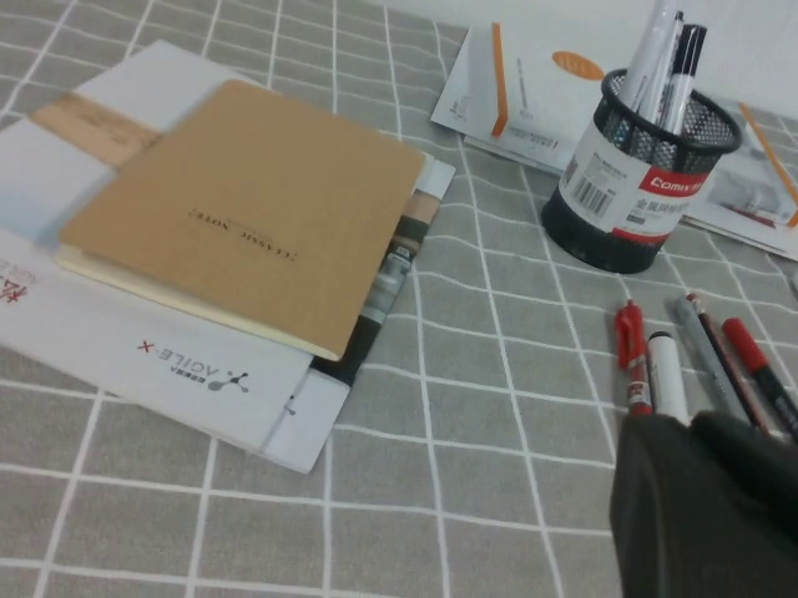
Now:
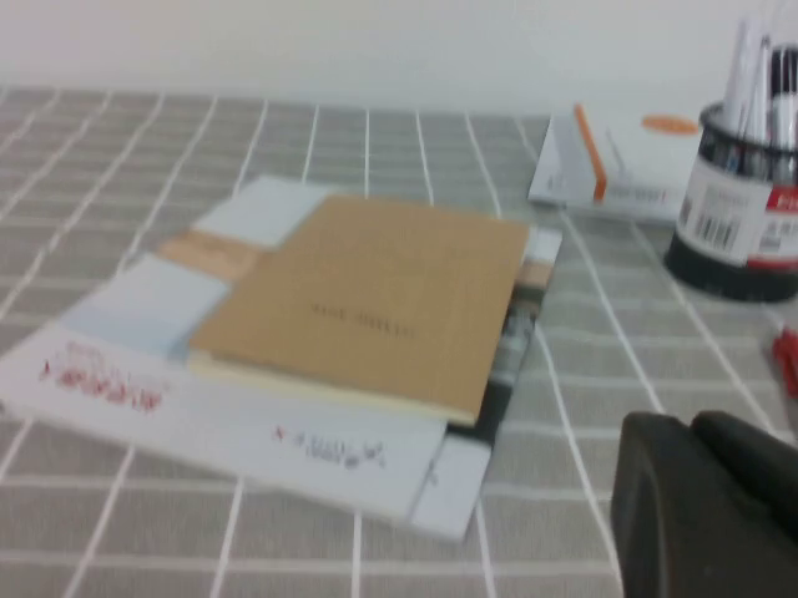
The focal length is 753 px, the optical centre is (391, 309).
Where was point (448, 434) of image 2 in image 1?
[312, 368]
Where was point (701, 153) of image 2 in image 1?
[596, 117]
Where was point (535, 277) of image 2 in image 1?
[421, 213]
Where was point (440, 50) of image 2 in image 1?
out of view
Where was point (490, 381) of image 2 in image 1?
[360, 319]
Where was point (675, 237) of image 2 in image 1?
[556, 193]
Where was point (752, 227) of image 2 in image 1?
[625, 200]
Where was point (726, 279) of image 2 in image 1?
[591, 245]
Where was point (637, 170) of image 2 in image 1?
[538, 112]
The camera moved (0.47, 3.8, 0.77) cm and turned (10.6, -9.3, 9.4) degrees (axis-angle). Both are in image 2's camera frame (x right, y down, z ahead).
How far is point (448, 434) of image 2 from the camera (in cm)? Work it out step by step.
In image 1: (312, 368)
Lens distortion: small
Corrected for the turn = (312, 368) rotated by (-10.6, 9.3, -9.4) degrees = (457, 514)
Disparity in y = 514 − 434 = 80 px
Pixels from centre = 514 − 309 = 205 px
Depth = (focal length × move down − pixels from centre × move ahead) ÷ disparity = (753 × 3.8 − 205 × 0.77) ÷ 80 = (2861.4 − 157.85) ÷ 80 = 2703.55 ÷ 80 = 33.8 cm
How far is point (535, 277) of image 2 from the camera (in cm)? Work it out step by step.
In image 1: (421, 213)
Lens distortion: small
Corrected for the turn = (421, 213) rotated by (-10.6, 9.3, -9.4) degrees = (540, 338)
Disparity in y = 338 − 277 = 61 px
Pixels from centre = 338 − 309 = 29 px
Depth = (focal length × move down − pixels from centre × move ahead) ÷ disparity = (753 × 3.8 − 29 × 0.77) ÷ 61 = (2861.4 − 22.33) ÷ 61 = 2839.07 ÷ 61 = 46.5 cm
